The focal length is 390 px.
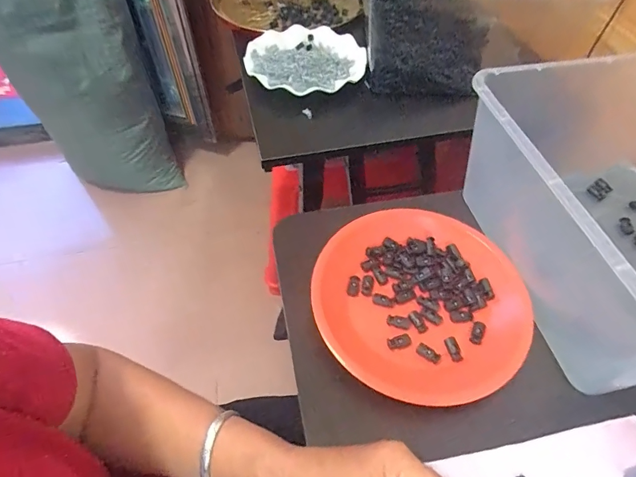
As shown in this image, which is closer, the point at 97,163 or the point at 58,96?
the point at 58,96

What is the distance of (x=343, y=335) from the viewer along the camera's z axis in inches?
13.45

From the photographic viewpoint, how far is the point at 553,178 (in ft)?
0.958

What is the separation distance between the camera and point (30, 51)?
1107 millimetres

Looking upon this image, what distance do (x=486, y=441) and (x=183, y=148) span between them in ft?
4.771

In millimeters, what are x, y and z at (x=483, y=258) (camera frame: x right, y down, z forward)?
(167, 20, 397)

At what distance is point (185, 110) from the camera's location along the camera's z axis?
153.2 cm

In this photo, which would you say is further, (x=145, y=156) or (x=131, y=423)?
(x=145, y=156)

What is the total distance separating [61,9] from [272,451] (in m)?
1.319

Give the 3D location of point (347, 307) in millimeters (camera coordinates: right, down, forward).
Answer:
(27, 65, 370)

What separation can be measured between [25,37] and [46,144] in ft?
2.105

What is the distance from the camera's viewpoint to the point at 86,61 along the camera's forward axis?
1164 millimetres

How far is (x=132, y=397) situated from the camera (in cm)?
32.6

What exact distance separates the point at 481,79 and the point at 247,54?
37.3 cm

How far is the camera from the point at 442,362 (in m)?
0.346

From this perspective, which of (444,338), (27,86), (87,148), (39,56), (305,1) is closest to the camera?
(444,338)

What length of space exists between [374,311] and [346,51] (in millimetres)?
449

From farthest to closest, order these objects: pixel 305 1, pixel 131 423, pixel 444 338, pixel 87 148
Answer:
pixel 87 148 > pixel 305 1 > pixel 444 338 > pixel 131 423

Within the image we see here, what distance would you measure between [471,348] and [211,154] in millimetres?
1426

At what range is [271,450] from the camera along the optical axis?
270 mm

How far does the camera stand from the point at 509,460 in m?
0.301

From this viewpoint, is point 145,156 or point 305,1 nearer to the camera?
point 305,1

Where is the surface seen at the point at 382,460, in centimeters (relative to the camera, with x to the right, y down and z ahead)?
(4.1, 14.0, 24.8)
